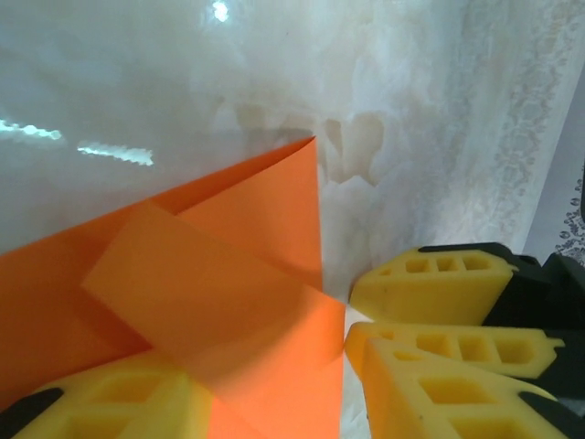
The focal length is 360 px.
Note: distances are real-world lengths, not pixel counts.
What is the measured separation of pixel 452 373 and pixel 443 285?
6.9 cm

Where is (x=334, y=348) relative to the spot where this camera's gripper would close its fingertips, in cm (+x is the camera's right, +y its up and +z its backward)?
(1.5, -0.8, -2.8)

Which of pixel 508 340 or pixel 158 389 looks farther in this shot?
pixel 508 340

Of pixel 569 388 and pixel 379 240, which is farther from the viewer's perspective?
pixel 379 240

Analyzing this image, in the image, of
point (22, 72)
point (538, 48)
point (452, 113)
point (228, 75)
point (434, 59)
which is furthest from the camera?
point (538, 48)

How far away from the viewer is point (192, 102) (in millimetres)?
79

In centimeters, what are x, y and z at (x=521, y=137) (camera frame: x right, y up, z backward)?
(22.9, 8.3, -34.7)

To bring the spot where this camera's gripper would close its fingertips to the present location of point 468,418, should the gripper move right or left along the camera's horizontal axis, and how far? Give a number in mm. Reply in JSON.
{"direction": "right", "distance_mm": 29}

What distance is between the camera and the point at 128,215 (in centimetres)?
7.4

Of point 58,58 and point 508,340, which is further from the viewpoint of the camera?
point 508,340

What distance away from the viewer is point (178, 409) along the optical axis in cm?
6.2

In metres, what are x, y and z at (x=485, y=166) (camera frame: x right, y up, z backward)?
(0.153, 0.043, -0.274)

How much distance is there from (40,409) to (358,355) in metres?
0.08

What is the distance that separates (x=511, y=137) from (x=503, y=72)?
3.49 inches

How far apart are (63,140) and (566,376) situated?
0.12m

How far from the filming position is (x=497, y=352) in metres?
0.10

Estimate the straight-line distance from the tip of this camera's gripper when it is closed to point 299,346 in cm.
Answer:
0.9

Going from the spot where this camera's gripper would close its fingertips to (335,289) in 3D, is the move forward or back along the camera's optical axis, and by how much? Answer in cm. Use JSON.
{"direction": "forward", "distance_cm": 5.4}

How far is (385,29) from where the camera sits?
126 millimetres

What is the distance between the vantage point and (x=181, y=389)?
6.5 cm

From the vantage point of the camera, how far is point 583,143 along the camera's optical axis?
61.4cm

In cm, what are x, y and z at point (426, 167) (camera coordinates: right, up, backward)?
(7.3, 2.8, -18.6)

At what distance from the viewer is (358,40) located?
11.6cm

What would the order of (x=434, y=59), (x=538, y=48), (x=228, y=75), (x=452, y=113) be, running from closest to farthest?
1. (x=228, y=75)
2. (x=434, y=59)
3. (x=452, y=113)
4. (x=538, y=48)

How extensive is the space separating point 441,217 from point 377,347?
16.5cm

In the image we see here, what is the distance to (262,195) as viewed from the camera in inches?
3.94

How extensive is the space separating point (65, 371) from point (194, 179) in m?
0.05
